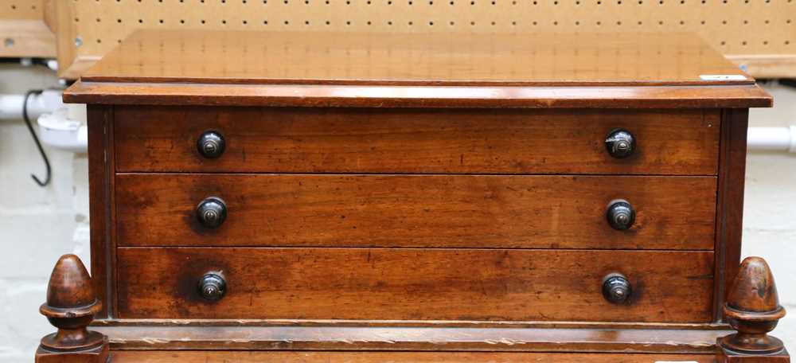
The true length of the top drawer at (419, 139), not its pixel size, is 0.52 m.
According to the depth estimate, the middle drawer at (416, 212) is 1.37 m from the camera.
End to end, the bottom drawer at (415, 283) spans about 0.53 m.
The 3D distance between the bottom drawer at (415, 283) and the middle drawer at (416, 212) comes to 0.07 m.
